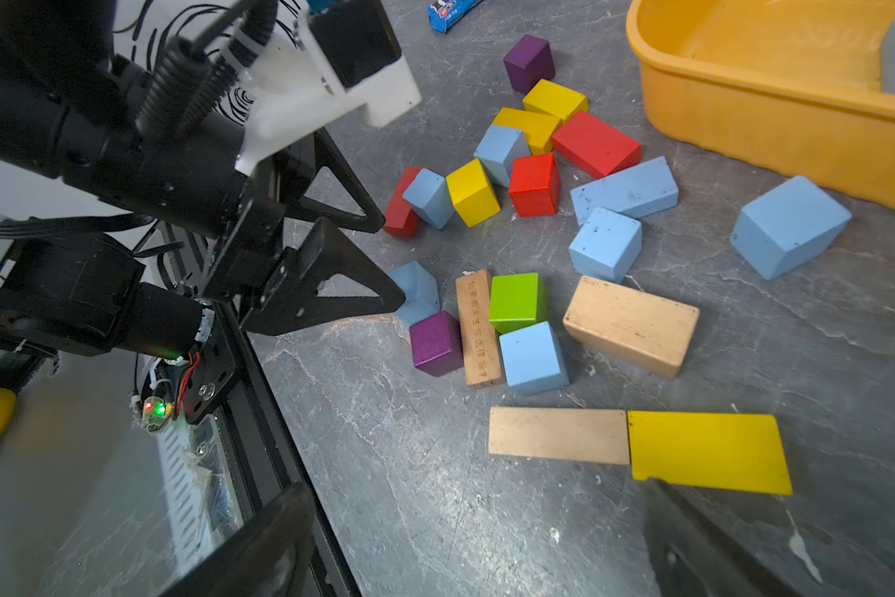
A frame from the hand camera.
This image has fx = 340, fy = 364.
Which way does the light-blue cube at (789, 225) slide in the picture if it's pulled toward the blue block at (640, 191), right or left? left
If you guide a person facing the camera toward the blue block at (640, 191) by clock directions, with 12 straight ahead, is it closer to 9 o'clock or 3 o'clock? 9 o'clock
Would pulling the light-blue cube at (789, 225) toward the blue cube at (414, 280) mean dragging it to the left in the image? yes
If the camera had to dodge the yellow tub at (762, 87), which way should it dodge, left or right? left
